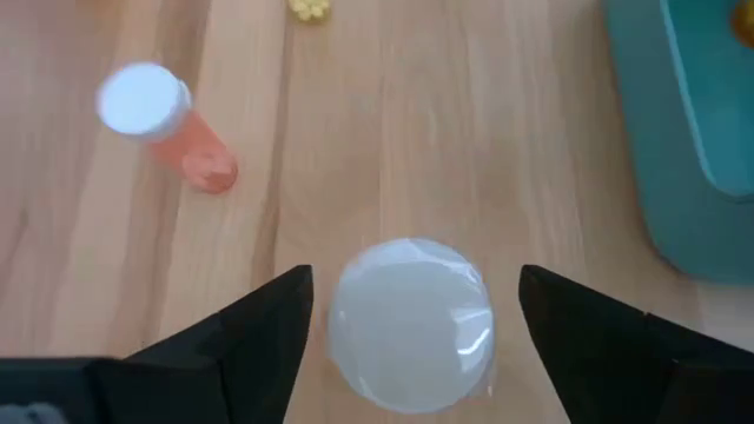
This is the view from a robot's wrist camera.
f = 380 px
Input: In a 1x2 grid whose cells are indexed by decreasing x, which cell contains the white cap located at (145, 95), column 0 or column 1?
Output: column 1
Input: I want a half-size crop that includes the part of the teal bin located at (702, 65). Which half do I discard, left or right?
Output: left
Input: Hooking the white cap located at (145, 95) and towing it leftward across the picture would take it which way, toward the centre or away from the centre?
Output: away from the centre
